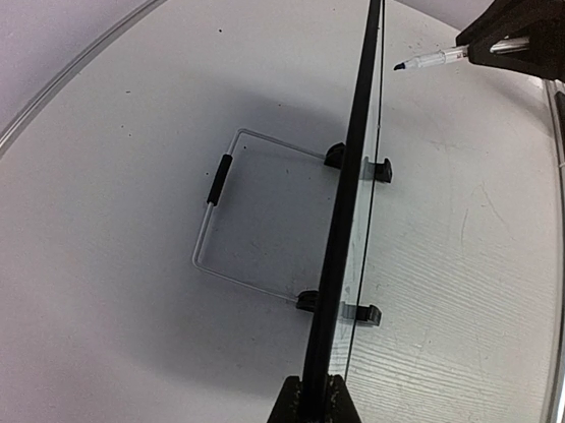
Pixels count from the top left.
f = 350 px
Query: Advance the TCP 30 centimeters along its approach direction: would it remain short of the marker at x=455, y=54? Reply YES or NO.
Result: NO
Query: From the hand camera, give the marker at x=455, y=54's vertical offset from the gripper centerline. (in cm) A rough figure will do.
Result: Move 9 centimeters up.
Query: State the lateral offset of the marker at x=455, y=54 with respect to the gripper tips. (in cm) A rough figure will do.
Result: It's 9 centimeters to the right.
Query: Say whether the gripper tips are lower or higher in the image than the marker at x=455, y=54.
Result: In the image, the gripper tips appear lower than the marker at x=455, y=54.
